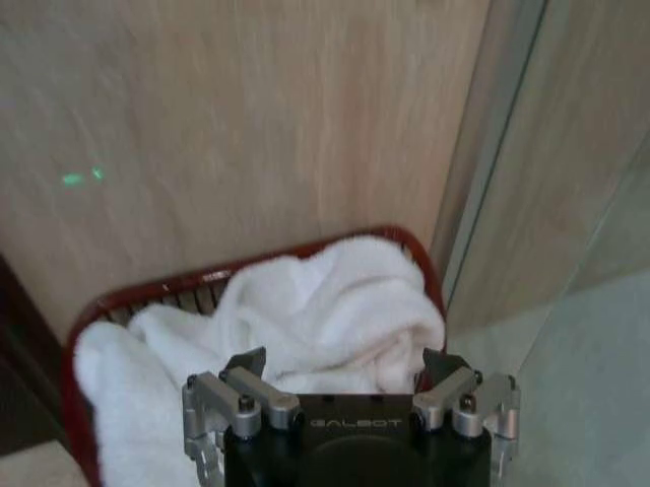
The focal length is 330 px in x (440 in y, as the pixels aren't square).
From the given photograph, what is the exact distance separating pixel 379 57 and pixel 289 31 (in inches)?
3.81

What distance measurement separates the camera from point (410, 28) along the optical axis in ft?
1.110

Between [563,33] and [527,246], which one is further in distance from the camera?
[527,246]

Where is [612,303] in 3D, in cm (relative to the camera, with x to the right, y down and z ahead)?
(25.8, 4.0, 29.7)

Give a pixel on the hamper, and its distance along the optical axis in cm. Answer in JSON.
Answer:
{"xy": [96, 304], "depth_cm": 36.5}

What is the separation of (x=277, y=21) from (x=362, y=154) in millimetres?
149

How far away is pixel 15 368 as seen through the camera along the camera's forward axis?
368 mm

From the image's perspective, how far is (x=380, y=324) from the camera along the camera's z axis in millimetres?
334

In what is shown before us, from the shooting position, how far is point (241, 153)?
348 millimetres

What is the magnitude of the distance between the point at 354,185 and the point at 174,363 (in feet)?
0.824

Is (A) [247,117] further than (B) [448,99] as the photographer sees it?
No

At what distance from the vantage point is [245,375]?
0.157m

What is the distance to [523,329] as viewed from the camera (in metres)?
0.402

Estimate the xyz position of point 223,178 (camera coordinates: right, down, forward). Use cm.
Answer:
(-11.4, -5.5, 35.6)

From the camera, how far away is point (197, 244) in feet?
1.268

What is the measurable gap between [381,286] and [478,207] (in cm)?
17.7

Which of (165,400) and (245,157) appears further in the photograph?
(245,157)

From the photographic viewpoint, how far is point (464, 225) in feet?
1.484
